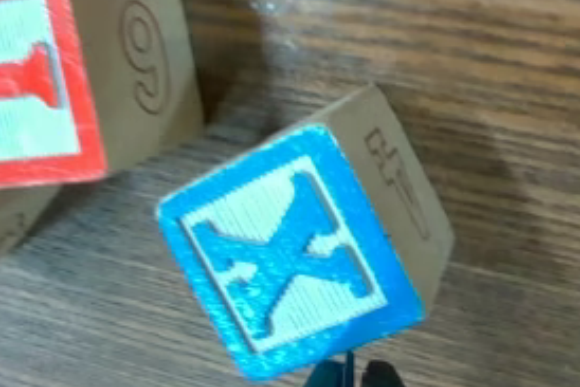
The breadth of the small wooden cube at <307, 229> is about 4 centimeters.
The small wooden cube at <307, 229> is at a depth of 9 centimeters.
